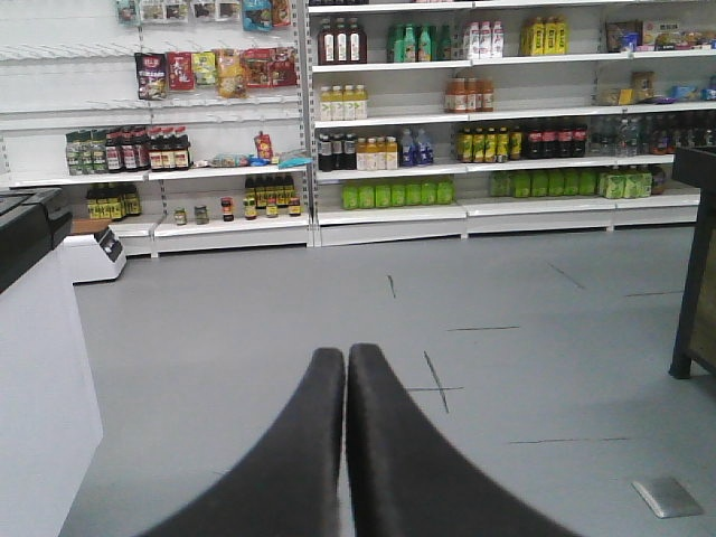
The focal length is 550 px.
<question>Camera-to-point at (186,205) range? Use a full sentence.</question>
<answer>From where the picture was taken, the point at (186,205) is about 11.4 feet away.</answer>
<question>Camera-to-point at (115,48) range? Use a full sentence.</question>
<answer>From where the picture was taken, the point at (115,48) is about 10.4 feet away.</answer>
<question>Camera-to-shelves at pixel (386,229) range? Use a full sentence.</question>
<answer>From where the picture was taken, the shelves at pixel (386,229) are about 10.7 feet away.</answer>
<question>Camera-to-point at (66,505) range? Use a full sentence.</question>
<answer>From where the picture was taken, the point at (66,505) is about 3.1 feet away.</answer>
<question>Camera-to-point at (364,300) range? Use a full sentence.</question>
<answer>From where the picture was taken, the point at (364,300) is about 8.1 feet away.</answer>
